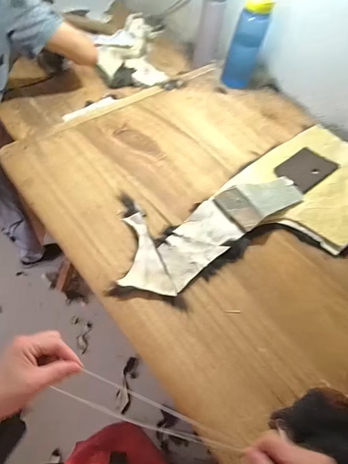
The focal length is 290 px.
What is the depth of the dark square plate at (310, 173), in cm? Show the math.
Opposite edges: (274, 172), (338, 165)
True span ≈ 15.2 cm
Span in pixels = √((338 − 274)² + (172 − 165)²) = 64 px
Distance from the camera = focal length × true span / span in pixels = 290 × 15.2 / 64 = 68.9 cm
